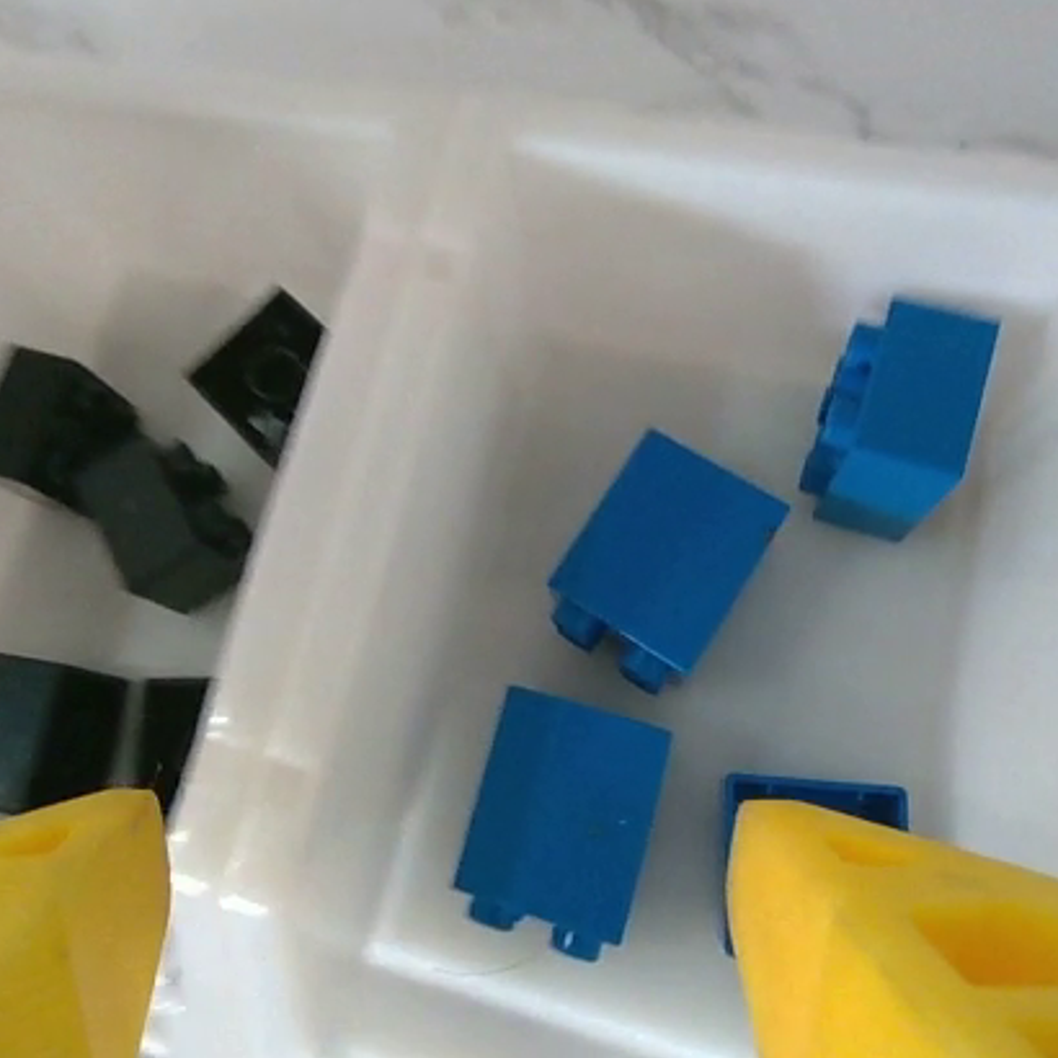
Query: Tell me the width of the blue brick at (899,411) in the real world. Report lengths in metres.
Result: 0.026 metres
Query: Tell me the width of the blue lego at (574,772) in the real world. Report lengths in metres.
Result: 0.031 metres
Query: From the camera, how far is the blue brick at (899,411) (metres)?
Result: 0.182 metres
